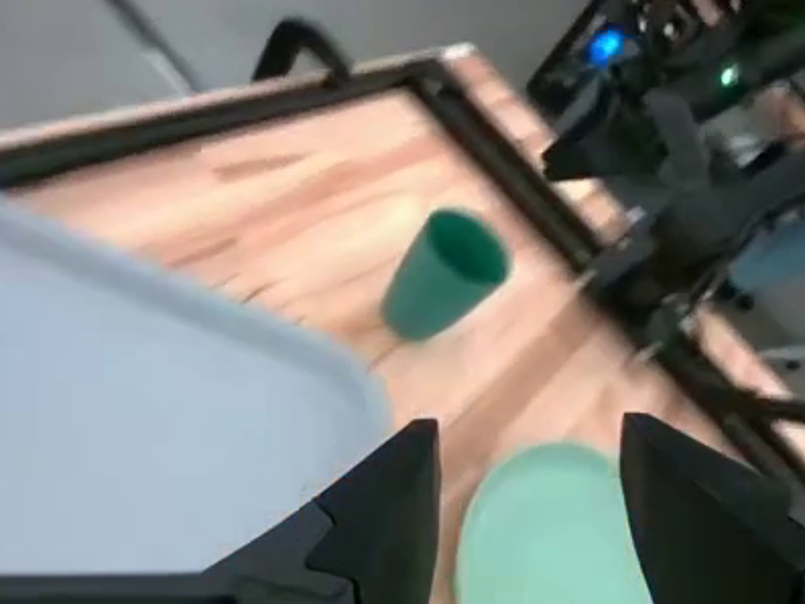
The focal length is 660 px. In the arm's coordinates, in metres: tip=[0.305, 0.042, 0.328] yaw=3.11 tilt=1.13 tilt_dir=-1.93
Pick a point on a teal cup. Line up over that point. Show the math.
Teal cup: at (458, 285)
Spot straight below the gripper: below the picture
Offset right in the picture ~ 0.133 m
Offset up in the picture ~ 0.285 m
Picture right, in the arm's axes = (cos(yaw), sin(yaw)) = (cos(3.11), sin(3.11)) = (-1.000, 0.032)
Picture up, in the arm's axes = (-sin(yaw), cos(yaw)) = (-0.032, -1.000)
Move = offset right * picture right + offset up * picture up = 0.133 * (-1.000, 0.032) + 0.285 * (-0.032, -1.000) = (-0.142, -0.281) m
Target = tip + move = (0.305, 0.042) + (-0.142, -0.281) = (0.163, -0.239) m
Length of the move = sqrt((-0.142)**2 + (-0.281)**2) = 0.315 m
Already lined up (within 0.02 m)? 0.315 >= 0.02, so no
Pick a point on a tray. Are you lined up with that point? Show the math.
Tray: at (80, 417)
Spot straight below the gripper: below the picture
Offset right in the picture ~ -0.069 m
Offset up in the picture ~ 0.154 m
Picture right, in the arm's axes = (cos(yaw), sin(yaw)) = (cos(3.11), sin(3.11)) = (-1.000, 0.032)
Picture up, in the arm's axes = (-sin(yaw), cos(yaw)) = (-0.032, -1.000)
Move = offset right * picture right + offset up * picture up = -0.069 * (-1.000, 0.032) + 0.154 * (-0.032, -1.000) = (0.064, -0.156) m
Target = tip + move = (0.305, 0.042) + (0.064, -0.156) = (0.369, -0.114) m
Length of the move = sqrt(0.064**2 + (-0.156)**2) = 0.169 m
Lined up (within 0.02 m)? 0.169 >= 0.02, so no
